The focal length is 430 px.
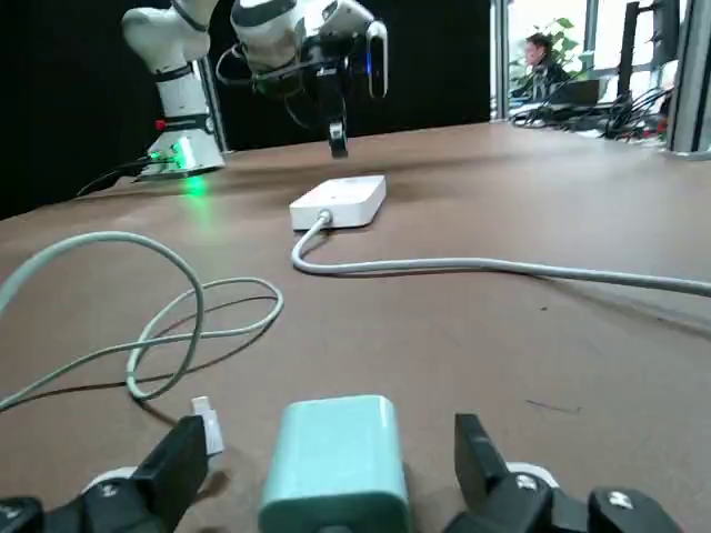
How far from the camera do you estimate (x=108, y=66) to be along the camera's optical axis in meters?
1.048

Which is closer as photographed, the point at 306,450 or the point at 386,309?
the point at 306,450

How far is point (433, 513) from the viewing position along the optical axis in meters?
0.136

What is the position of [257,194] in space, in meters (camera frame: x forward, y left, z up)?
(0.737, 0.171, 0.126)

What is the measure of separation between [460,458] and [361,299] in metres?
0.168

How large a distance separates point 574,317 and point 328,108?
0.477m

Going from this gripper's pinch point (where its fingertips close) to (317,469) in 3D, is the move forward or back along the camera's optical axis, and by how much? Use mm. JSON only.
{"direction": "back", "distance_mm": 30}

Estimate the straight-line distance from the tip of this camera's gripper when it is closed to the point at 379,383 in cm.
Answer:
5.1

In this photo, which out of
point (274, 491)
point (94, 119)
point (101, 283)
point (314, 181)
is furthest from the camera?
point (94, 119)

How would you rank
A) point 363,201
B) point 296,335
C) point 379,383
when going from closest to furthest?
point 379,383 < point 296,335 < point 363,201

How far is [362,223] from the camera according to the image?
0.458m

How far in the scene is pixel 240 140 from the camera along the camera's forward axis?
180.7cm

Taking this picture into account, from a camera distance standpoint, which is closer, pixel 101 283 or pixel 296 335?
pixel 296 335

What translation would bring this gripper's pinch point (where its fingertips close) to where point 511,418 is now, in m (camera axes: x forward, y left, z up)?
(0.015, -0.070, -0.005)

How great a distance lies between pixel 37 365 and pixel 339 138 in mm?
470

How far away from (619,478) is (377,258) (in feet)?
0.809

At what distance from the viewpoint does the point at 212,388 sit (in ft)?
0.704

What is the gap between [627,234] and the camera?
34.8 centimetres

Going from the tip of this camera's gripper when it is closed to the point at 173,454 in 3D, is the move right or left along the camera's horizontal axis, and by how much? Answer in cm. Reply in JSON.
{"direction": "left", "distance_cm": 4.2}

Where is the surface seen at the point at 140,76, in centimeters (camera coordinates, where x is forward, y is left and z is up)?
(114.3, 58.0, 51.6)

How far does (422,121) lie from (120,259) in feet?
4.890

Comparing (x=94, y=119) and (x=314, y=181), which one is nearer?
(x=314, y=181)

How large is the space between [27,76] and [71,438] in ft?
3.225

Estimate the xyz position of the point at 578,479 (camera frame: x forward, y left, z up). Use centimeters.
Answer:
(14.1, -7.3, -7.0)

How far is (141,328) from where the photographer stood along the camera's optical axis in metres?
0.290

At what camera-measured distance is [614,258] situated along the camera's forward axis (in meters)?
0.308

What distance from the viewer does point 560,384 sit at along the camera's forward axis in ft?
0.610
